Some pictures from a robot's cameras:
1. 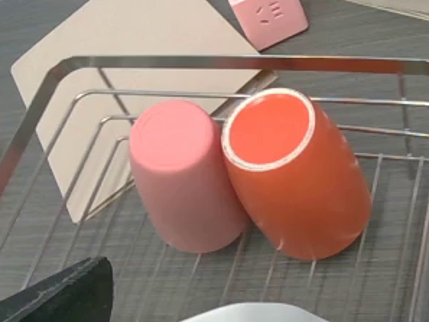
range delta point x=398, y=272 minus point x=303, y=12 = -16.8 centimeters
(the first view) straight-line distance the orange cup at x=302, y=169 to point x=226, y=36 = 29.1 centimeters
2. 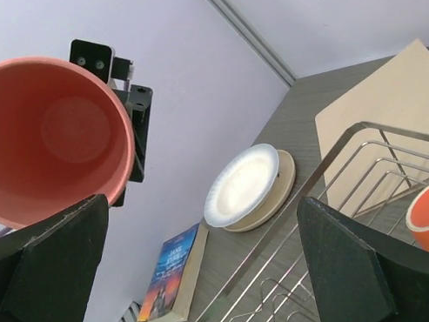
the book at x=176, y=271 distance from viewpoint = 71.4 centimeters
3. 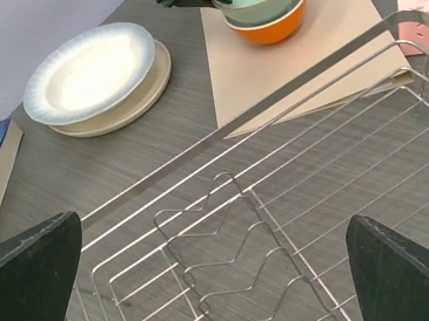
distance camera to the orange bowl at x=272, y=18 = 58.2 centimeters
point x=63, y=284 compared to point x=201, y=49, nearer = point x=63, y=284
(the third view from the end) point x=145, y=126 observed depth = 36.6 centimeters
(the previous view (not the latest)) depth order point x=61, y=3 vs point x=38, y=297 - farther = point x=61, y=3
